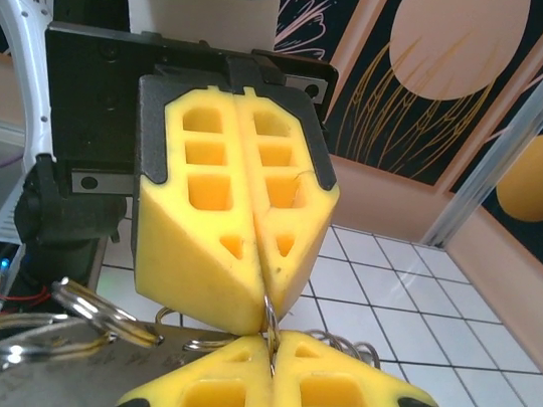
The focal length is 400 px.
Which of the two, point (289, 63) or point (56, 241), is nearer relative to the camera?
point (289, 63)

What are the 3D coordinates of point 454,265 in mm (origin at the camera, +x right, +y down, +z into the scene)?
(388, 133, 849)

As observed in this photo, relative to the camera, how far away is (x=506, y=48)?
28.61 inches

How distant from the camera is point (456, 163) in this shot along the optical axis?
33.68 inches

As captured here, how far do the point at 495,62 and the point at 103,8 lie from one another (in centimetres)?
73.8

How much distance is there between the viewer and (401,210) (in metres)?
0.90

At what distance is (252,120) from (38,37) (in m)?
0.37

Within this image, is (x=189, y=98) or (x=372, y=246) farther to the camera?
(x=372, y=246)

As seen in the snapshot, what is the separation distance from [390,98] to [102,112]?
0.69 m

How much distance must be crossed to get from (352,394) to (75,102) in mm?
114

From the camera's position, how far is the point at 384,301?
25.27 inches

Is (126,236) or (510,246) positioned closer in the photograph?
(126,236)

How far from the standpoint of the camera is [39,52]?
371mm

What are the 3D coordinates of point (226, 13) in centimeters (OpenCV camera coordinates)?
(-1.5, -6.3, 13.2)

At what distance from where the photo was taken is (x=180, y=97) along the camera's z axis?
0.351 feet

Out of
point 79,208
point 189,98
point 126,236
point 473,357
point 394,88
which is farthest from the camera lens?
point 394,88

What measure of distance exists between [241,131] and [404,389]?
72 mm

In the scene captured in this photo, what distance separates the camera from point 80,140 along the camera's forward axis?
13.3cm

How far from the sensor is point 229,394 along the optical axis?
0.232 ft

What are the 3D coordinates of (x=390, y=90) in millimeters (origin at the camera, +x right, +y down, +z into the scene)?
(217, -206, 732)

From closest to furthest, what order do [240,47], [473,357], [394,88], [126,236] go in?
[240,47]
[126,236]
[473,357]
[394,88]

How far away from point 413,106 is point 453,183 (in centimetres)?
23.1

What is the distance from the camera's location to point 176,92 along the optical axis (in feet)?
0.35
